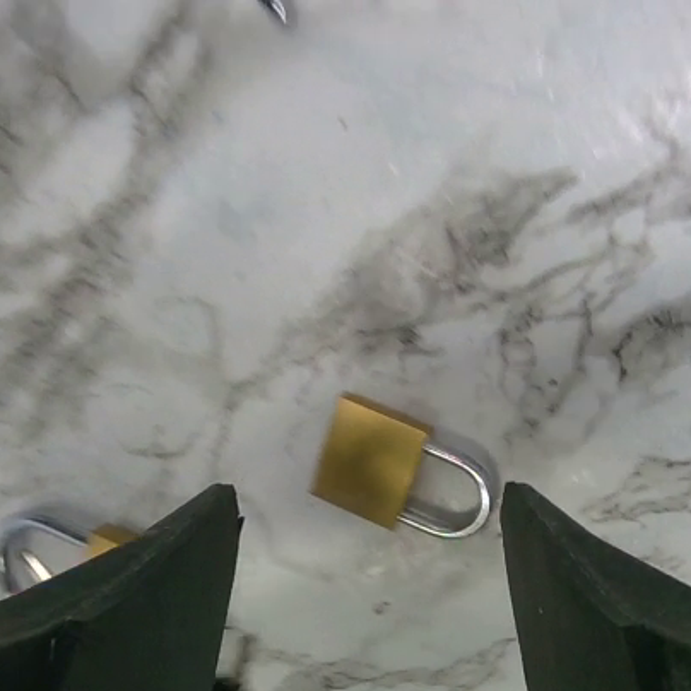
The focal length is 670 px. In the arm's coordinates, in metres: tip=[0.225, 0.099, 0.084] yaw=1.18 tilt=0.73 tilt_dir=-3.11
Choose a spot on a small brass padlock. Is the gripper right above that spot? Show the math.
Small brass padlock: pixel (377, 445)
Where the gripper would land: (454, 429)
Offset right in the picture ≈ -0.021 m
Offset up in the picture ≈ -0.003 m
Picture right, in the arm's axes = (cos(yaw), sin(yaw)) = (cos(1.18), sin(1.18)) = (0.381, 0.925)
Picture up, in the arm's axes = (-sin(yaw), cos(yaw)) = (-0.925, 0.381)
Move = offset right × picture right + offset up × picture up = -0.021 × (0.381, 0.925) + (-0.003) × (-0.925, 0.381) = (-0.005, -0.021) m
New position = tip + move = (0.225, 0.099) + (-0.005, -0.021) = (0.220, 0.078) m
Length of the move = √((-0.005)² + (-0.021)²) = 0.022 m
Lined up (within 0.02 m)? 0.022 ≥ 0.02, so no
